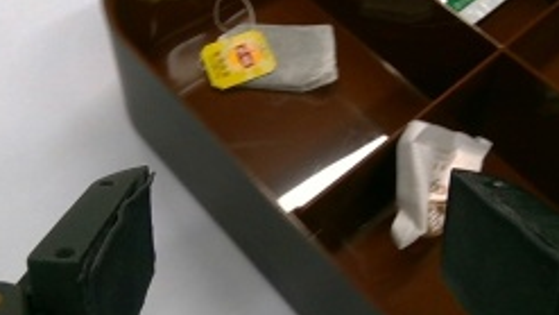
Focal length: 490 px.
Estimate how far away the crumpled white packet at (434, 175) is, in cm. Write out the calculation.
True size ≈ 4.3 cm
Edges: (412, 242), (449, 131)
Size in pixels = √((449 - 412)² + (242 - 131)²) = 117 px
Depth = focal length × true size / size in pixels = 490 × 4.3 / 117 = 18.0 cm
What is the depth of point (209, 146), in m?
0.16
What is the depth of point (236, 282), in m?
0.20
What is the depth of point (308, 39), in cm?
24.6
